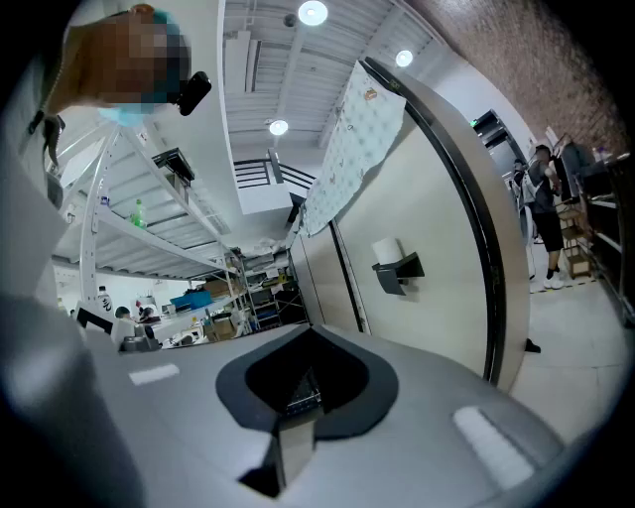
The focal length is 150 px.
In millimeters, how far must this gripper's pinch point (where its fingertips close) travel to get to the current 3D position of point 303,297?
2695

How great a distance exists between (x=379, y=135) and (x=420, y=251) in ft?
1.49

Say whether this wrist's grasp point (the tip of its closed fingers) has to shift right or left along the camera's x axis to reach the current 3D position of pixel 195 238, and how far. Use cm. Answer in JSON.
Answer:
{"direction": "left", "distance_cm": 147.1}

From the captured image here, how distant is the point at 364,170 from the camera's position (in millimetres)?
569

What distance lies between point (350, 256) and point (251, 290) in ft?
9.90

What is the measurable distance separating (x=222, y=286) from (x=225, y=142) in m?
1.78

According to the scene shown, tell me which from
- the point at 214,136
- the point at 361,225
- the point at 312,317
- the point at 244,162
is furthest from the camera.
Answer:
the point at 244,162

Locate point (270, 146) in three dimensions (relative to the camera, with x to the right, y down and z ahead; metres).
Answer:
(-1.434, -3.393, 4.235)

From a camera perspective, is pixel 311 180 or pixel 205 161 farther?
pixel 311 180

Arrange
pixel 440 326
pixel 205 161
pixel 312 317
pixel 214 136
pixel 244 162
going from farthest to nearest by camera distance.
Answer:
pixel 244 162, pixel 312 317, pixel 205 161, pixel 214 136, pixel 440 326

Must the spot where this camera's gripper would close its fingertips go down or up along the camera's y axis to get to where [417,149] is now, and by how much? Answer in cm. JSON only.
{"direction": "up", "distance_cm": 35.9}

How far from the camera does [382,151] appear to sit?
1.559 ft

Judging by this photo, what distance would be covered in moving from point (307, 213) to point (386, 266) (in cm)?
117.5

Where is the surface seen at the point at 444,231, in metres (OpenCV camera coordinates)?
(0.381, -0.054, 0.358)

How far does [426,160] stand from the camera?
13.39 inches

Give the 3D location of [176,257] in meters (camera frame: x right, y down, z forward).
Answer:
(-1.087, 0.060, 0.932)

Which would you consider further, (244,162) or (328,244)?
(244,162)

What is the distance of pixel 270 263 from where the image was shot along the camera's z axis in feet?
11.80

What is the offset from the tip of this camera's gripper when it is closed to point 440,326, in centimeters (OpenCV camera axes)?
(47.3, 23.3, 31.6)

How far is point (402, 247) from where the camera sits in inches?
21.73

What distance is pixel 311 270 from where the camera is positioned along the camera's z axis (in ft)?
6.28

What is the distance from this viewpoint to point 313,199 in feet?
4.40

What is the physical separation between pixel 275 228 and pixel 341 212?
9.778 feet

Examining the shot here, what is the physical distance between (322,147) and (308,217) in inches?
200.97

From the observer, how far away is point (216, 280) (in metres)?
1.86

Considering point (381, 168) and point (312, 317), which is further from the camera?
point (312, 317)

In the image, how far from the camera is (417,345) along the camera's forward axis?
1.811 feet
